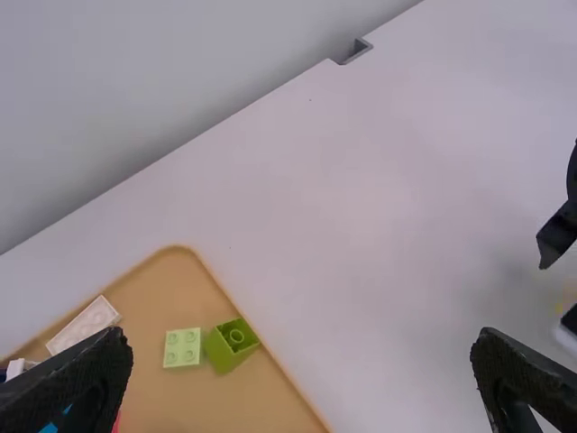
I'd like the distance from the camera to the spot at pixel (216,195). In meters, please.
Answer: 0.420 meters
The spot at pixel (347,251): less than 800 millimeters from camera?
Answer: yes
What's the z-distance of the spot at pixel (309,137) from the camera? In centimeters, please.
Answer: 45.1 centimeters
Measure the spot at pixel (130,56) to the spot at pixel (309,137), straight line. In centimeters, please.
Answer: 22.2 centimeters
